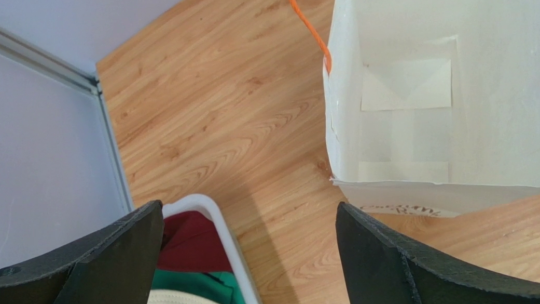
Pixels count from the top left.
<question>Suppose the picture were reflected as in a mirror. Where would the orange handle at pixel (327, 60) sit relative to the gripper, right or left?</question>
<answer>left</answer>
<question>For the orange handle at pixel (327, 60) to stay on its side of the gripper but get farther away, must it move right or left in the camera's view?</question>
<answer>right</answer>
<question>Right or left: which direction should I push the bag at pixel (450, 139) to close its gap with the photo's centre line?</question>
<answer>left</answer>
